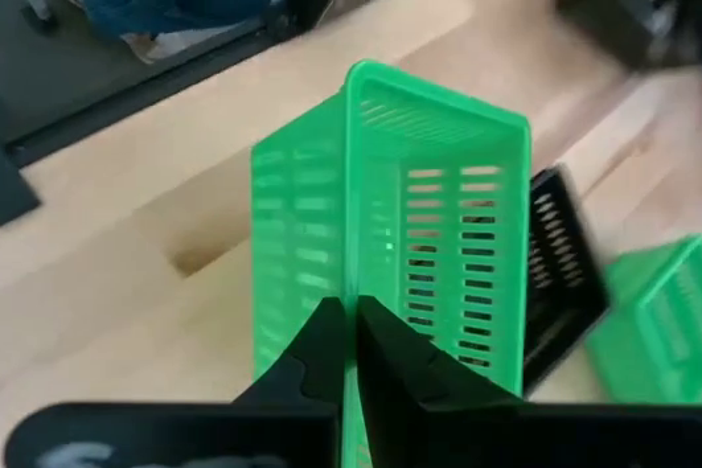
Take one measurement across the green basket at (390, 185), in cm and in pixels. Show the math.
True size: about 10.6 cm
Edges: (252, 218), (527, 232)
Size in pixels = sqrt((527 - 252)^2 + (232 - 218)^2) = 275 px
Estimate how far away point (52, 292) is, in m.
0.214
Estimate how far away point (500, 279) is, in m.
0.170
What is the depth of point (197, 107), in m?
0.247
